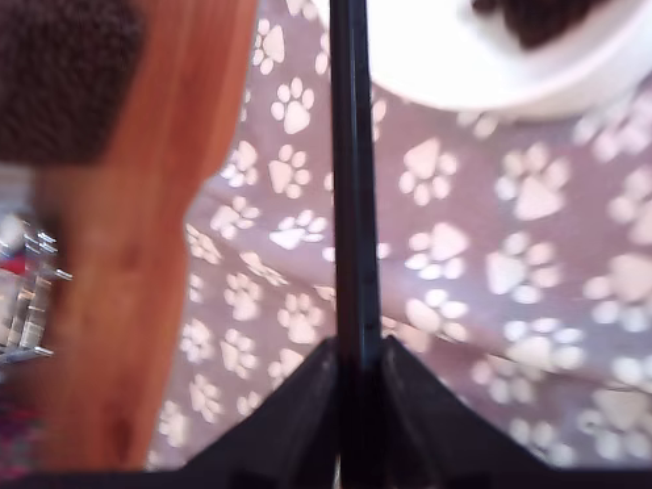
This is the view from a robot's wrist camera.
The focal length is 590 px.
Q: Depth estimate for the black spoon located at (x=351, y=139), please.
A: 0.13 meters.
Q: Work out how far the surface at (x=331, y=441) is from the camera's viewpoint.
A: 0.11 meters.
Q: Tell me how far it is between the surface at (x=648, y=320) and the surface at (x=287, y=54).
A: 0.24 meters.
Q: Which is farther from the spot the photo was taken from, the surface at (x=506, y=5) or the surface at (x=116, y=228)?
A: The surface at (x=116, y=228).
